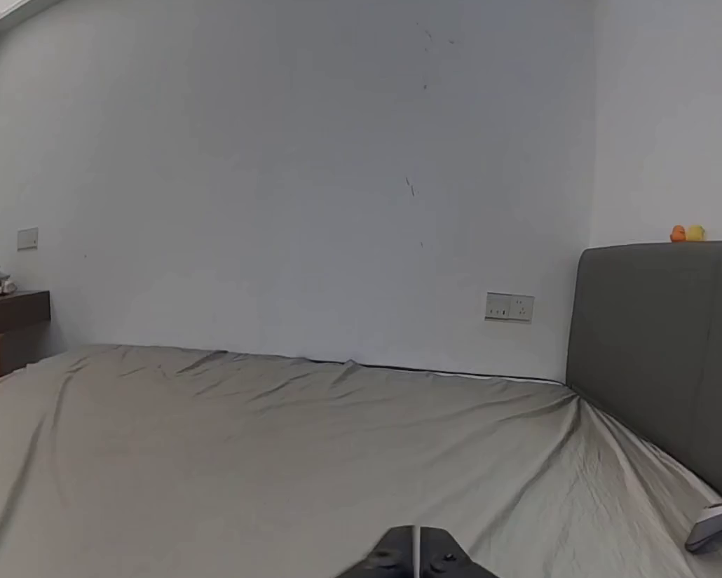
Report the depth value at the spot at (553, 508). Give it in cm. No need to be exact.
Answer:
~51 centimetres
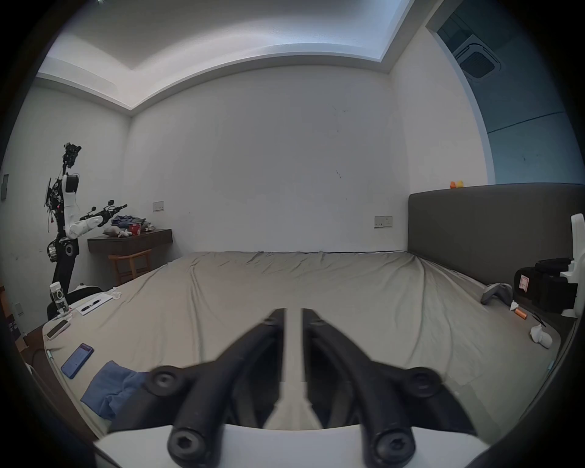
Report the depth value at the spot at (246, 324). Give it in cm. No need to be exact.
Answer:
~51 centimetres
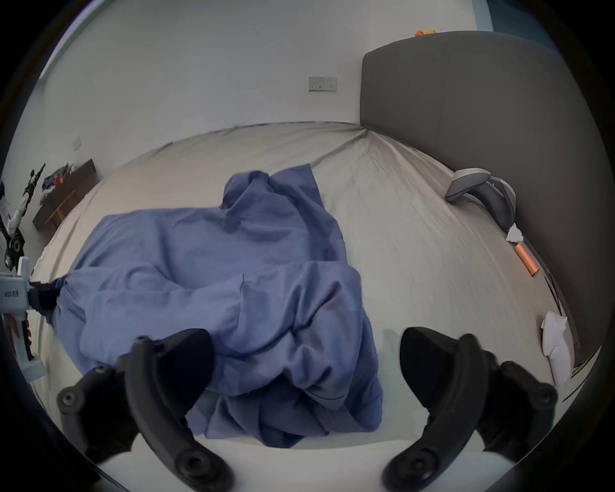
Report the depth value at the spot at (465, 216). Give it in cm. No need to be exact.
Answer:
~26 centimetres
